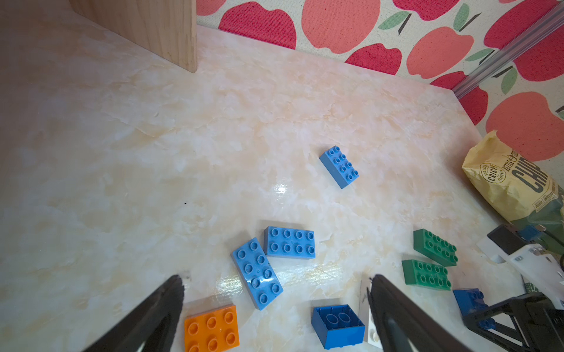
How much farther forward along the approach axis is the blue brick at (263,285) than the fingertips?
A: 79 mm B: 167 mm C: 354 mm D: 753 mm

A: 79 mm

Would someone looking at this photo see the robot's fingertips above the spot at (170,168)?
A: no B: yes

A: no

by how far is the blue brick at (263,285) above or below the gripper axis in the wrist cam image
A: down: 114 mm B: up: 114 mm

A: down: 114 mm

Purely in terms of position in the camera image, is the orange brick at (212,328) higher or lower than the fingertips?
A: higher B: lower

B: lower

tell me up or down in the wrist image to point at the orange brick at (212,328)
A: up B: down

B: down

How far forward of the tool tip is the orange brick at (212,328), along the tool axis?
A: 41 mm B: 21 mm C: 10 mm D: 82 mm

A: 41 mm

